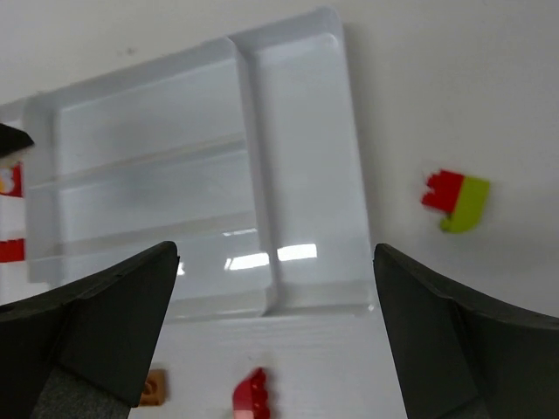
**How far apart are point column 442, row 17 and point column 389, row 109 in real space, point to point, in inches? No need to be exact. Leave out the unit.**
4

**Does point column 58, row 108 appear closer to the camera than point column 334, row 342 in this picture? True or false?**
false

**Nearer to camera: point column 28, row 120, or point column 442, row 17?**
point column 442, row 17

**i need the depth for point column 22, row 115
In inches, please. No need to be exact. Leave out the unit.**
15

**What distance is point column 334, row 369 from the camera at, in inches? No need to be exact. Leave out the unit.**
12

